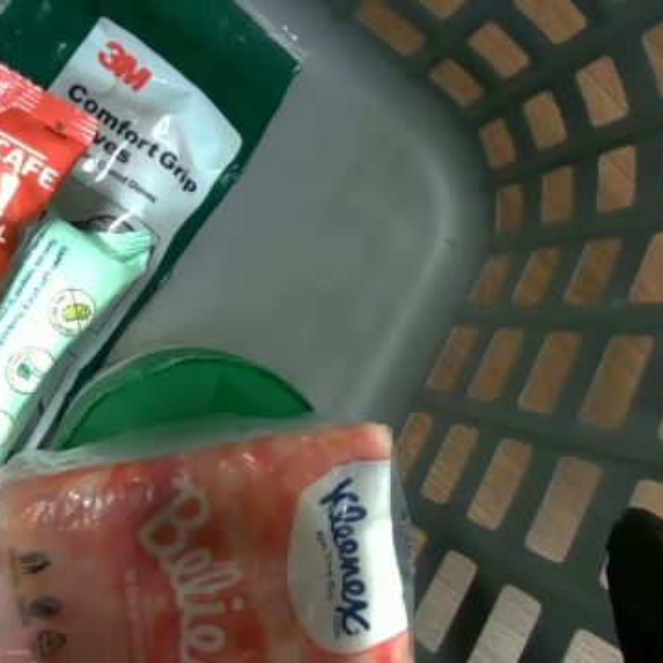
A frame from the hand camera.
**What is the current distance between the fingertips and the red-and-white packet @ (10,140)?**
11.6 cm

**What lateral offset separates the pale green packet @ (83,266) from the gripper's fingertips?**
5.9 cm left

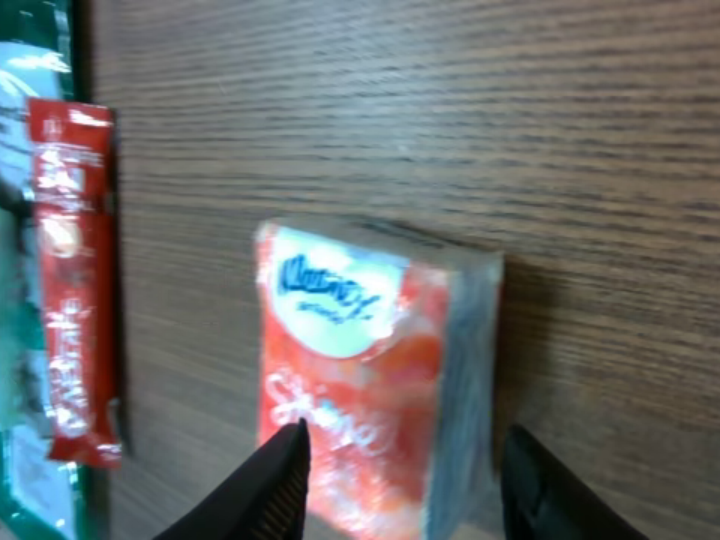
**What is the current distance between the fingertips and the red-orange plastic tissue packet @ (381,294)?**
3.0 cm

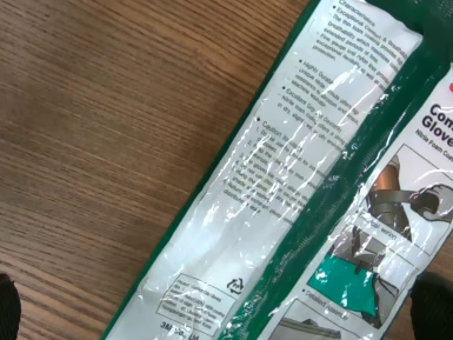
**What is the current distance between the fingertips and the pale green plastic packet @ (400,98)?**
14.5 cm

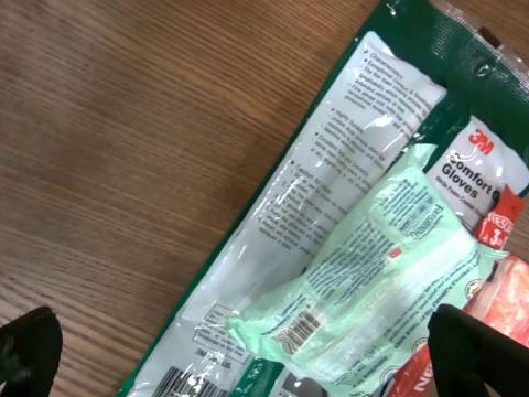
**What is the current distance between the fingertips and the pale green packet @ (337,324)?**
8.3 cm

